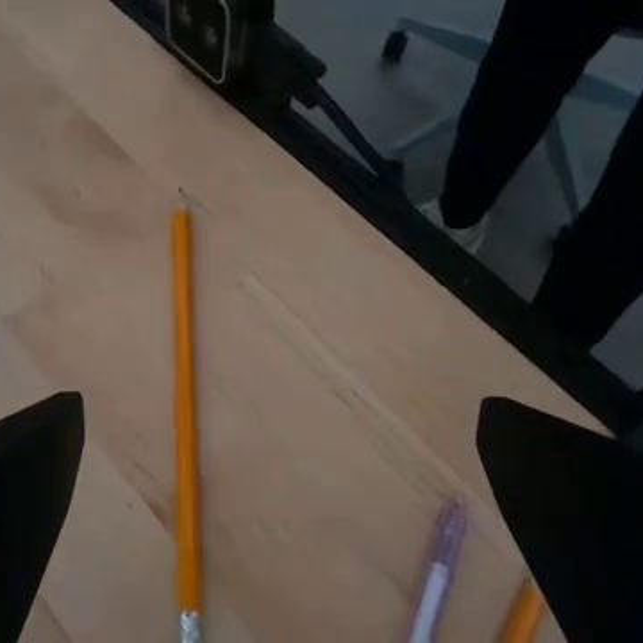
From the camera's view, to reach the orange pencil at (184, 411), which way must the pink pencil at (434, 576) travel horizontally?
A) left B) right
A

Relative to the photo, should the orange pencil at (184, 411) be pushed down or up so it arrives at the pink pencil at (434, 576)?
A) down B) up
A

Determine whether a 30 mm forward translation of the gripper moves the fingertips beyond the point level with the pink pencil at (434, 576).
A) No B) Yes
A

Suppose the gripper extends 50 mm forward. Do the fingertips end up short of the point level with the orange pencil at (184, 411)?
A) Yes B) No
A

